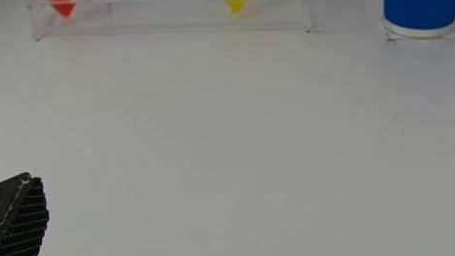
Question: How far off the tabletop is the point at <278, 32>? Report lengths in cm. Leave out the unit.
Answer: 0.0

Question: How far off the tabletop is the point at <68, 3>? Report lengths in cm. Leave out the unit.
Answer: 2.4

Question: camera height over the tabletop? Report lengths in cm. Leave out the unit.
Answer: 21.4

